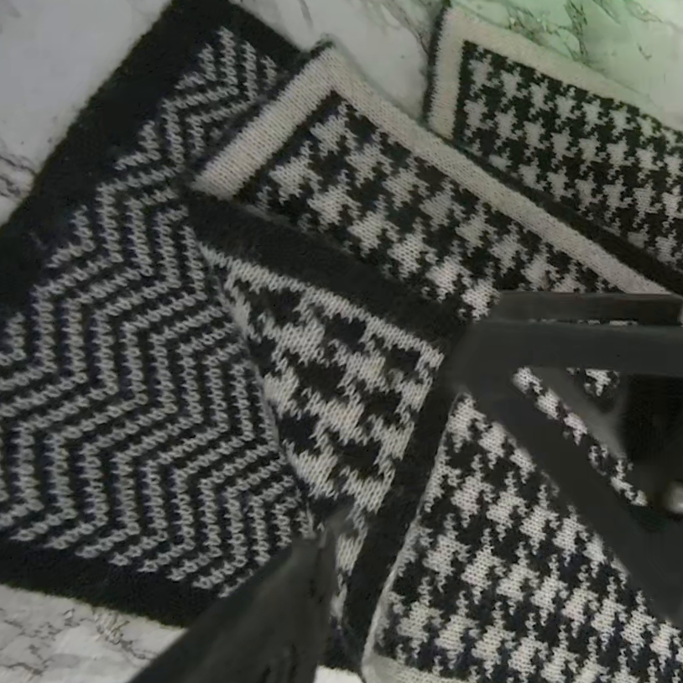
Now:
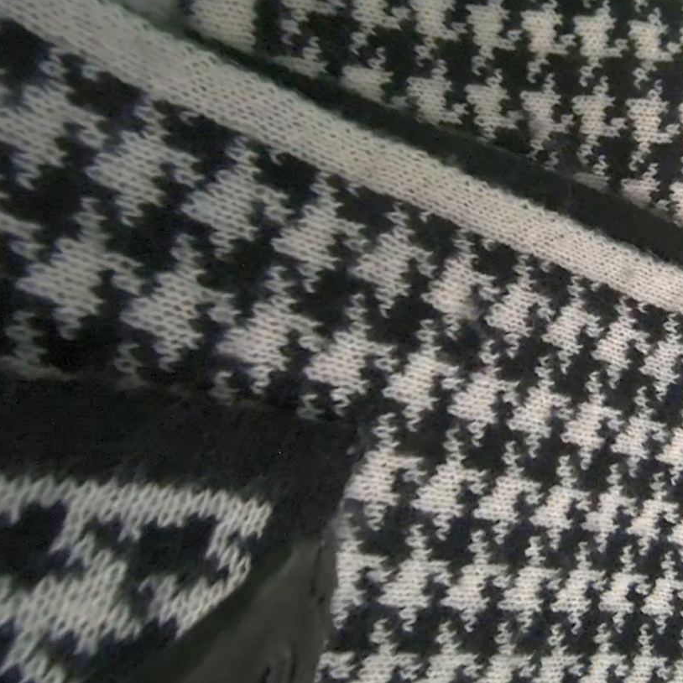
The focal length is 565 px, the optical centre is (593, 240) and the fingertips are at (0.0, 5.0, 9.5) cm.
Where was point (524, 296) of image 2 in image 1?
[572, 282]
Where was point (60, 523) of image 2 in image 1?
[364, 330]
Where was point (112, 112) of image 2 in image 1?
[396, 159]
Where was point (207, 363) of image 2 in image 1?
[420, 281]
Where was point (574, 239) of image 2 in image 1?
[601, 256]
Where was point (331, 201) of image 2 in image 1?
[482, 214]
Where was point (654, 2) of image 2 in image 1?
[650, 140]
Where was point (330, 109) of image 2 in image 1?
[487, 172]
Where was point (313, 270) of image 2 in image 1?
[471, 246]
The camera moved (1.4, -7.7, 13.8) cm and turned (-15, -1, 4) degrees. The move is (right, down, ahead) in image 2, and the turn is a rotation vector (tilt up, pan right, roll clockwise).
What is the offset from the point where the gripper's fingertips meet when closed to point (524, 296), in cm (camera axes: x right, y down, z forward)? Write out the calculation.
Same point in image 1: (572, 282)
Lens distortion: small
Without the rotation = (572, 282) rotated by (15, 1, -4) degrees = (579, 134)
Disparity in y = 134 − 296 = -162 px
Pixels from centre = 134 − 240 = -106 px
Depth = (focal length × move down − pixels from centre × move ahead) ÷ disparity = (565 × (-7.7) − (-106) × 13.8) ÷ (-162) = (-4350.5 − (-1462.8)) ÷ (-162) = -2887.7 ÷ (-162) = 17.8 cm
Right of the camera = (x − centre x) × depth ÷ focal length = (524 − 593) × 17.8 ÷ 565 = -2.2 cm
Down from the camera = (y − centre y) × depth ÷ focal length = (296 − 240) × 17.8 ÷ 565 = 1.8 cm
From the fingertips = (right, down, depth) − fingertips = (-2.2, 1.8, 17.8) − (0.0, 5.0, 9.5) = (-2.2, -3.2, 8.3) cm
Between the fingers? no
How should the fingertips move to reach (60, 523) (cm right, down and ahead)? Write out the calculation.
Same point in image 1: (364, 330)
Lens distortion: small
Without the rotation = (364, 330) rotated by (15, 1, -4) degrees = (379, 196)
Disparity in y = 196 − 523 = -327 px
Pixels from centre = 196 − 240 = -44 px
Depth = (focal length × move down − pixels from centre × move ahead) ÷ disparity = (565 × (-7.7) − (-44) × 13.8) ÷ (-327) = (-4350.5 − (-607.2)) ÷ (-327) = -3743.3 ÷ (-327) = 11.4 cm
Right of the camera ≈ -10.8 cm
Down from the camera ≈ 5.4 cm
From the fingertips = (right, down, depth) − fingertips = (-10.8, 5.4, 11.4) − (0.0, 5.0, 9.5) = (-10.8, 0.4, 1.9) cm
Between the fingers? no
